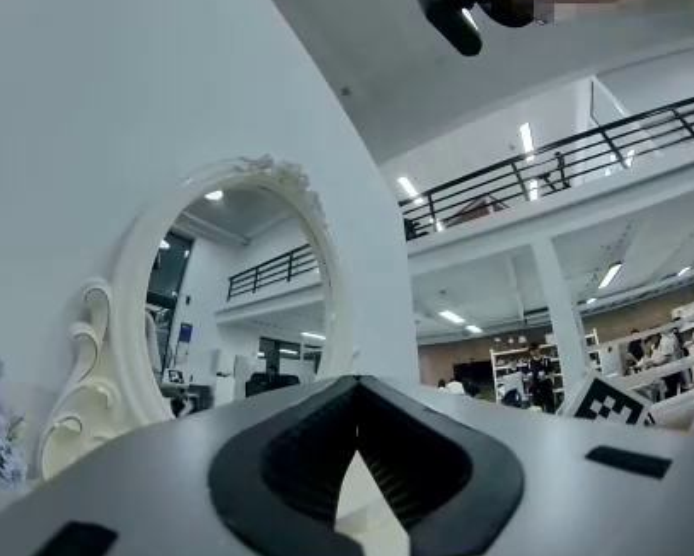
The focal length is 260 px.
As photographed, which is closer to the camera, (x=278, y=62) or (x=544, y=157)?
(x=278, y=62)

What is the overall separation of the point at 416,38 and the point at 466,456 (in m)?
4.579

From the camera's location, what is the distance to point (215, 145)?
0.473 metres

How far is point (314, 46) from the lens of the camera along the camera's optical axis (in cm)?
300.2

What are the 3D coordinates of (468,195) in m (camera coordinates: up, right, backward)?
(1.201, 1.800, -3.455)

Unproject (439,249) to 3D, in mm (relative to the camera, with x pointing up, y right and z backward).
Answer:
(354, 1202, -3223)

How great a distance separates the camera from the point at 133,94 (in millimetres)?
331

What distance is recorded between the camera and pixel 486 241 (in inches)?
114.10

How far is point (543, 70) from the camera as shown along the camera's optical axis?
2697mm

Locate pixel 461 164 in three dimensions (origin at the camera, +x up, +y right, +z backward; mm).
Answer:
(2133, 2189, -4345)

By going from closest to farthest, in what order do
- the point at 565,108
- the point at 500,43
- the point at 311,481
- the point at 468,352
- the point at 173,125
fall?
1. the point at 311,481
2. the point at 173,125
3. the point at 500,43
4. the point at 565,108
5. the point at 468,352

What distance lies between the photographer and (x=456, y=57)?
2.898m

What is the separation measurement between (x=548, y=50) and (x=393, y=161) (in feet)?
10.889

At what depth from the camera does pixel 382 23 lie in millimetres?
2639

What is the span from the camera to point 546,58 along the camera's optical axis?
99.47 inches

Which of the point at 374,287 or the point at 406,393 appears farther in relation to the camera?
the point at 374,287

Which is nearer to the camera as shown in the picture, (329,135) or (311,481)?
(311,481)

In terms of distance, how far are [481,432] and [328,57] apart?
4643 mm

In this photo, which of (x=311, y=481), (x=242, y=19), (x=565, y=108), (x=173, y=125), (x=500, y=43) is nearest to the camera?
(x=311, y=481)

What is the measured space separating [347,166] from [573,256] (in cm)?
367.9

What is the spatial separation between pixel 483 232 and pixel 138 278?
10.876ft

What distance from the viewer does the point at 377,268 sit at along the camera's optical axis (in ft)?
3.260

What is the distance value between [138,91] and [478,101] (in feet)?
15.676
